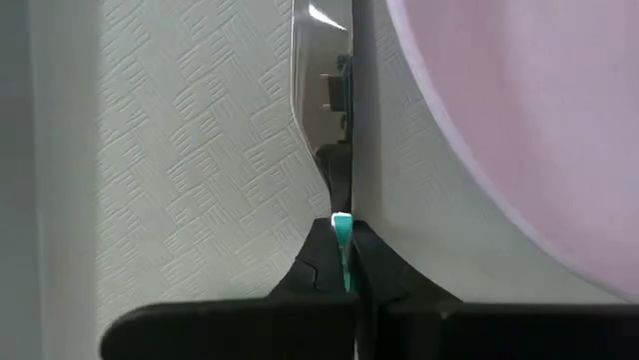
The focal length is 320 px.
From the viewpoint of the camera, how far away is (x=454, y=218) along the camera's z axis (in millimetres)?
113

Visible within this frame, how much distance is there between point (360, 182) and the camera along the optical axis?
0.107 metres

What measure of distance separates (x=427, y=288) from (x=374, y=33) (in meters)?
0.071

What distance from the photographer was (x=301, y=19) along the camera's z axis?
0.092m

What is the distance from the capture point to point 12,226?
0.100 meters

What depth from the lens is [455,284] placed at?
0.395 ft

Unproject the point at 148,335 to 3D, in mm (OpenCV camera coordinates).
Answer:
(-19, 16, 34)

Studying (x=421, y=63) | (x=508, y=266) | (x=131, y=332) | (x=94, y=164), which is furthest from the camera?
(x=508, y=266)

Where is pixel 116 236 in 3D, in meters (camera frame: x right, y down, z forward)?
(-0.068, 0.018, 0.107)

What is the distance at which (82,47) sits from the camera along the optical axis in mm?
90

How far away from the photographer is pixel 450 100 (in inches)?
3.22

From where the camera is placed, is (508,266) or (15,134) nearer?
(15,134)

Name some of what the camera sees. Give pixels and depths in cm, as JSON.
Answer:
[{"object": "thin knife", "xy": [324, 120], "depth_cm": 9.8}]

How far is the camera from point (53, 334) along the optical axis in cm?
11.5

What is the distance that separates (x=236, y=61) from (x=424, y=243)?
0.087 metres

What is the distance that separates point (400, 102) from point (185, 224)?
0.080 metres

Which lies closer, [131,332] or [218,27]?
[131,332]
